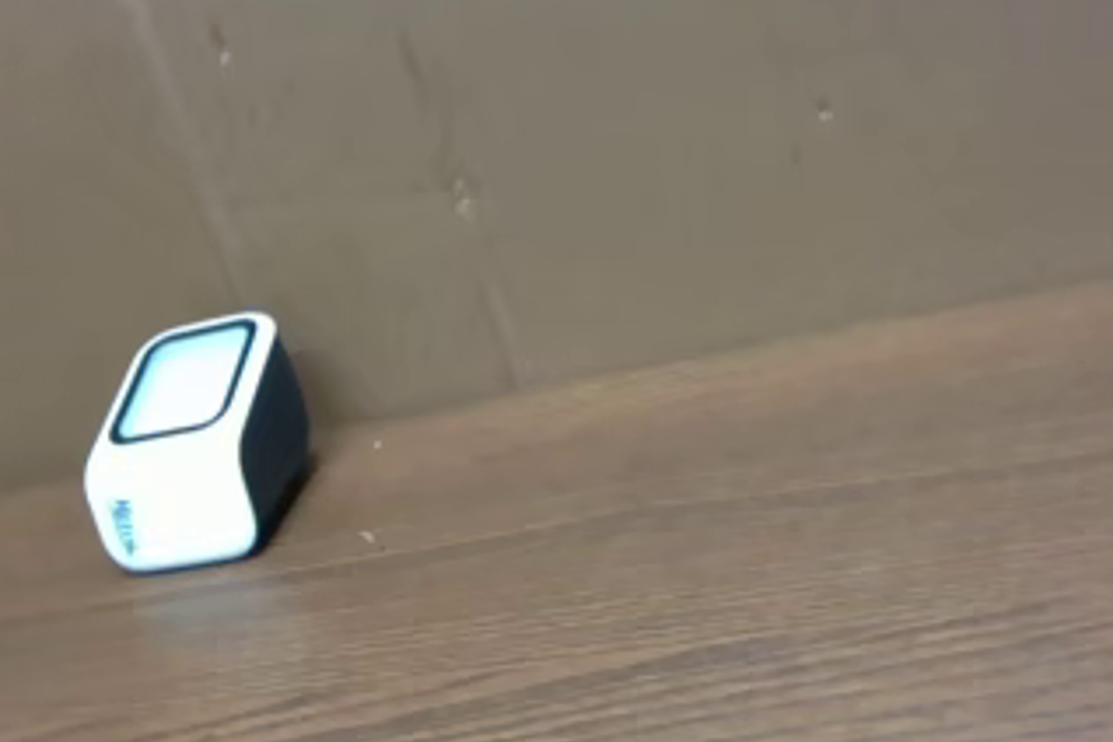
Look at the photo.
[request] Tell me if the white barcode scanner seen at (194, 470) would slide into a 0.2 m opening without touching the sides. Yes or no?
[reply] Yes.
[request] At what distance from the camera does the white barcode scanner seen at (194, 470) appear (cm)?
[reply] Depth: 55.5 cm.
